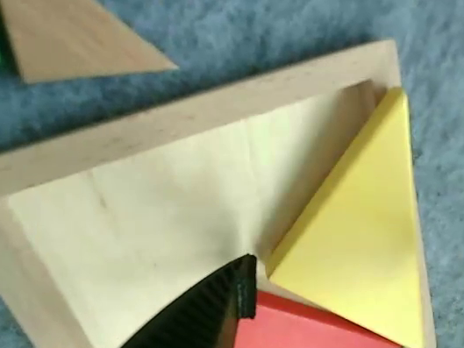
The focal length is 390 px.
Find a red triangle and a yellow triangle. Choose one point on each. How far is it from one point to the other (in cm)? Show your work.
Red triangle: pixel (297, 346), depth ≈ 13.8 cm
Yellow triangle: pixel (348, 256), depth ≈ 12.7 cm
Offset across the image ≈ 3.7 cm
Depth offset = 13.8 - 12.7 = 1.1 cm
Straight-line distance = sqrt(offset across the image^2 + depth offset^2) = sqrt(3.7^2 + 1.1^2) = 3.9 cm
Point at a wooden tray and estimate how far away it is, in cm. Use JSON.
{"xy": [120, 210], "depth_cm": 10.8}
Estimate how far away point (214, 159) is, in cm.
11.1
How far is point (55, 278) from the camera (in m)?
0.107
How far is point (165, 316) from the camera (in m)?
0.093
